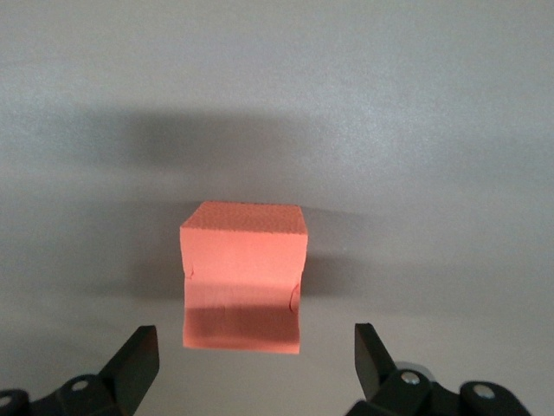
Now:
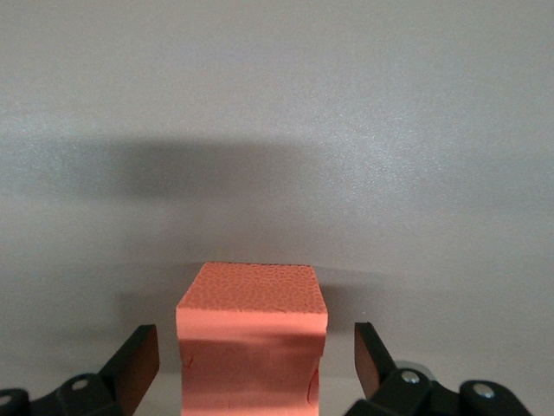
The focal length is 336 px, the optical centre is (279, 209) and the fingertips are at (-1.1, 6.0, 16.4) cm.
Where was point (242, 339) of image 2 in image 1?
[236, 253]
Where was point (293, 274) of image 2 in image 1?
[281, 210]
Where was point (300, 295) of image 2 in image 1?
[286, 223]
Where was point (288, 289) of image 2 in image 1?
[276, 219]
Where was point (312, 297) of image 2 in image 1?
[296, 224]
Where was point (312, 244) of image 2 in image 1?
[300, 188]
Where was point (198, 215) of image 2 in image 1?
[200, 168]
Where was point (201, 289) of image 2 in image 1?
[201, 217]
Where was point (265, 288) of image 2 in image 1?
[256, 218]
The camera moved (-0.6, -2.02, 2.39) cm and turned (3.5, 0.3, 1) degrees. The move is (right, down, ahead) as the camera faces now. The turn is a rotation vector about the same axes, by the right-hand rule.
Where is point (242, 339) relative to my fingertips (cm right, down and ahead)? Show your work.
Same point in image 1: (236, 253)
Lens distortion: small
Without the rotation = (236, 253) rotated by (-3.5, -0.3, -1) degrees = (235, 275)
Shift in y = 275 - 339 = -64 px
Pixels from centre = 275 - 209 = 66 px
Depth = (focal length × move down - pixels from centre × move ahead) / shift = (336 × (-2.02) - 66 × 2.39) / (-64) = (-678.72 - 157.74) / (-64) = -836.46 / (-64) = 13.1 cm
Right of the camera = (x - centre x) × depth / focal length = (242 - 279) × 13.1 / 336 = -1.4 cm
Down from the camera = (y - centre y) × depth / focal length = (339 - 209) × 13.1 / 336 = 5.1 cm
Offset = (right, down, depth) - fingertips = (-1.4, 5.1, 13.1) - (-1.1, 6.0, 16.4) = (-0.3, -0.9, -3.3) cm
Between the fingers? maybe
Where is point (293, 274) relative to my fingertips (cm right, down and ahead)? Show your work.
Same point in image 1: (281, 210)
Lens distortion: small
Without the rotation = (281, 210) rotated by (-3.5, -0.3, -1) degrees = (279, 231)
Shift in y = 231 - 274 = -43 px
Pixels from centre = 231 - 209 = 22 px
Depth = (focal length × move down - pixels from centre × move ahead) / shift = (336 × (-2.02) - 22 × 2.39) / (-43) = (-678.72 - 52.58) / (-43) = -731.3 / (-43) = 17.0 cm
Right of the camera = (x - centre x) × depth / focal length = (293 - 279) × 17.0 / 336 = 0.7 cm
Down from the camera = (y - centre y) × depth / focal length = (274 - 209) × 17.0 / 336 = 3.3 cm
Offset = (right, down, depth) - fingertips = (0.7, 3.3, 17.0) - (-1.1, 6.0, 16.4) = (1.8, -2.7, 0.6) cm
Between the fingers? no
